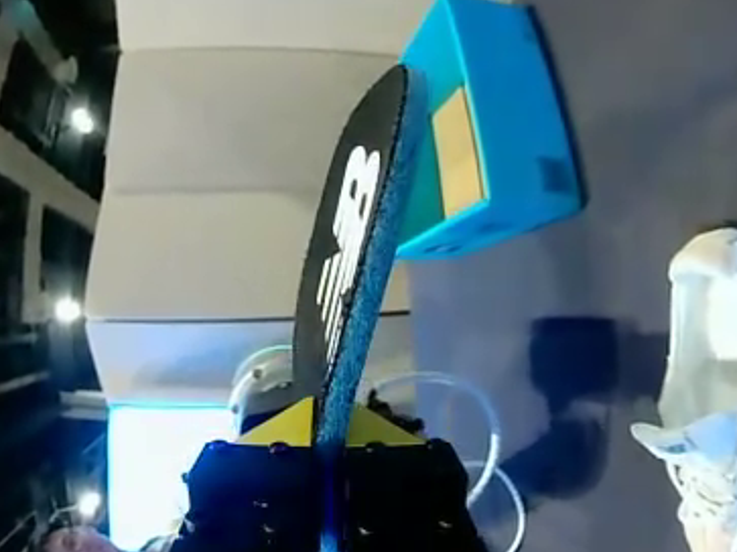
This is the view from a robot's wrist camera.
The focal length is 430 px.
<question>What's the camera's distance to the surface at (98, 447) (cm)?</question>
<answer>434.5 cm</answer>
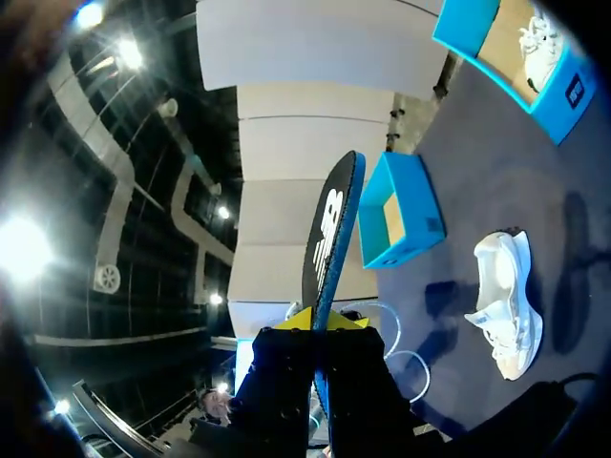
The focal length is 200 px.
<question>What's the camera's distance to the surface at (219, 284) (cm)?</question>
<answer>494.0 cm</answer>
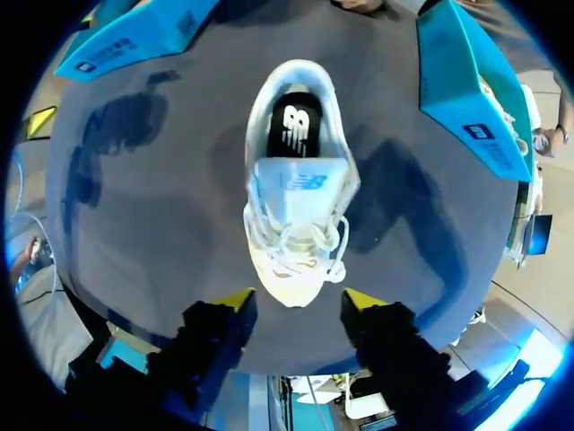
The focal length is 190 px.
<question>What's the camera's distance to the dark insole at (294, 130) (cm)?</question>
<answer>19.0 cm</answer>
